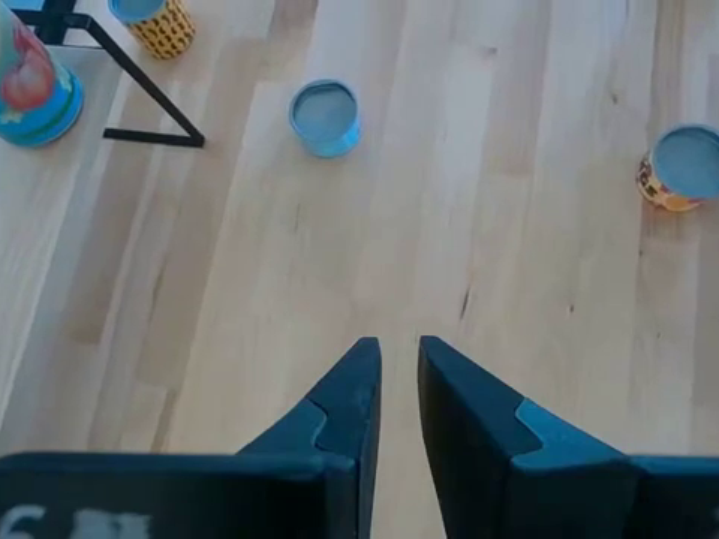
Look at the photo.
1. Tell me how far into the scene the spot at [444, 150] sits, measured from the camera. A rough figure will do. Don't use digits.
four hundred sixty millimetres
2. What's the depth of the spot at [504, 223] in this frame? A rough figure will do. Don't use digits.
four hundred thirty-eight millimetres
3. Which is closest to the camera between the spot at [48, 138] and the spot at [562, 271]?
the spot at [48, 138]
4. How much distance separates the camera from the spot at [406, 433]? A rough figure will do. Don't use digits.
four hundred nine millimetres
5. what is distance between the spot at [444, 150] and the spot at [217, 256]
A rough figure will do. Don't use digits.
two hundred thirty-eight millimetres
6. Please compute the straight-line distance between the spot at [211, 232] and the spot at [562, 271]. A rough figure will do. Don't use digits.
three hundred twenty-six millimetres
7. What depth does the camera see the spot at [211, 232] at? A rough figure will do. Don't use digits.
four hundred seventy-one millimetres
